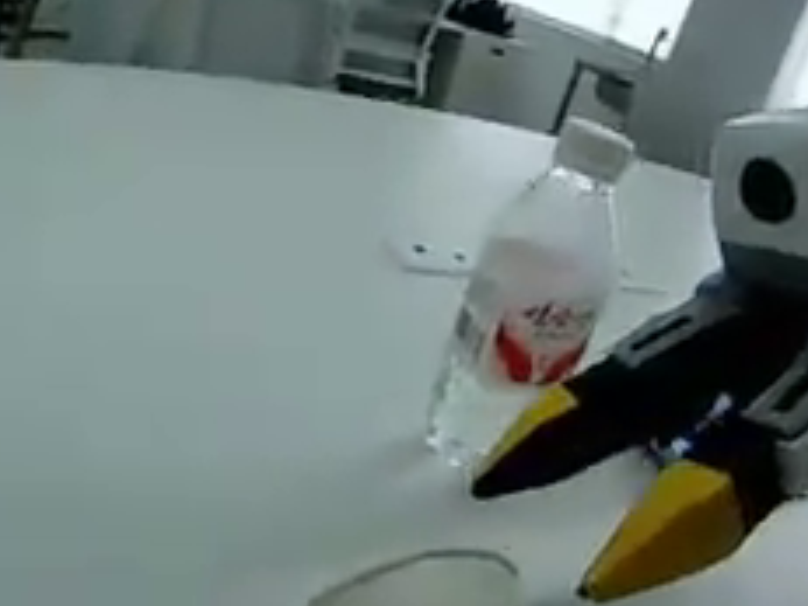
Query: will need to grip the bottle, how wide is it
Result: About 56 mm.
Query: In three-dimensional space, how far apart are the white cap near (589, 148) and the bottle near (540, 285)?
Result: About 60 mm.
Query: So how far away from us is the bottle in this picture?
Result: About 302 mm.
